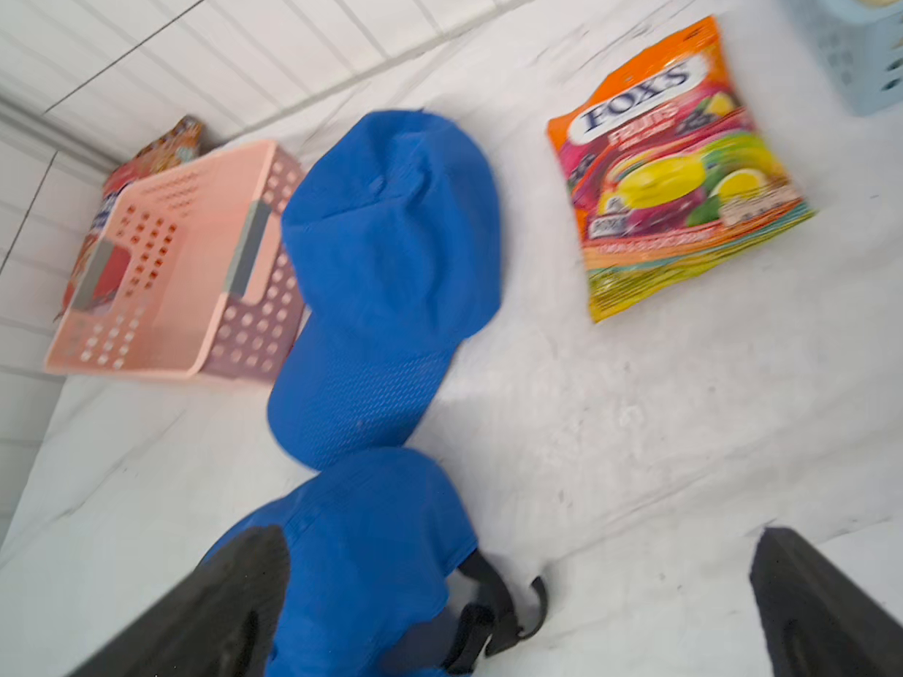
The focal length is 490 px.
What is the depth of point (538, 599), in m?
0.279
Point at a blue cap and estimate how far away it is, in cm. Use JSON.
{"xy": [393, 208], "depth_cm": 33.2}
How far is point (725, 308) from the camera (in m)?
0.286
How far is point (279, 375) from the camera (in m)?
0.432
